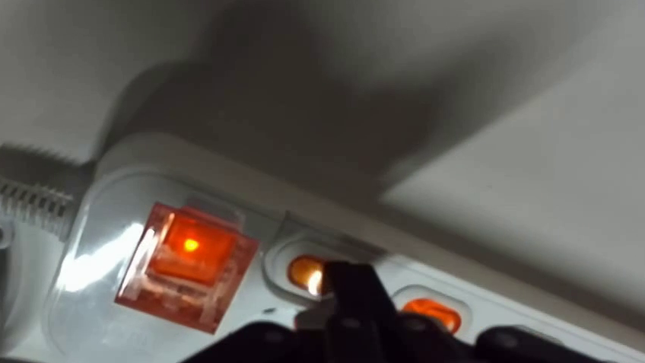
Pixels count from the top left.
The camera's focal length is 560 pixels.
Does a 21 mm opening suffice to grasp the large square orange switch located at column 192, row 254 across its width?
no
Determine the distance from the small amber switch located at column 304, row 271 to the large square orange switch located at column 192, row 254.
35 mm
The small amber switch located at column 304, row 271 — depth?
171 mm
